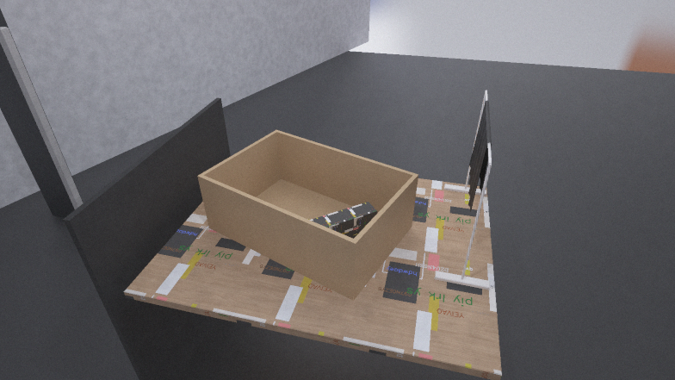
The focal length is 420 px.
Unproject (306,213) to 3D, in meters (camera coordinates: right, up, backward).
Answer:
(-0.118, -0.087, -1.543)

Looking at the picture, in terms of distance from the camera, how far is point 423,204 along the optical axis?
1595 millimetres

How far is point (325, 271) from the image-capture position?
1214 mm

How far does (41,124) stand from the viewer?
6.633 ft

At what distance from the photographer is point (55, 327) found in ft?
6.445

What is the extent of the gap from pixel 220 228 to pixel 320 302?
18.30 inches

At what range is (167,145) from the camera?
1.457 meters

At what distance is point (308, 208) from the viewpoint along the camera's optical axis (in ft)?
5.149

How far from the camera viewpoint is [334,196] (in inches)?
63.26

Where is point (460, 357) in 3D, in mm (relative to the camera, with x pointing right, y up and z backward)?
(310, -424, -1059)

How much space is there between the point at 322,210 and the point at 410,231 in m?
0.332

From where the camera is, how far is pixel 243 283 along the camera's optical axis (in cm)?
125.8

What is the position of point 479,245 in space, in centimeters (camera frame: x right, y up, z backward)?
(47.5, -18.6, -140.7)

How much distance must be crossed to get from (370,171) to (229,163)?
1.612ft

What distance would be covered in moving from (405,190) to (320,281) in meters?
0.383

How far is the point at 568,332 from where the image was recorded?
6.431ft

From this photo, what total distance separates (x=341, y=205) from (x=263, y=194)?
1.032 feet

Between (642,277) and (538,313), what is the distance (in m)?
0.689
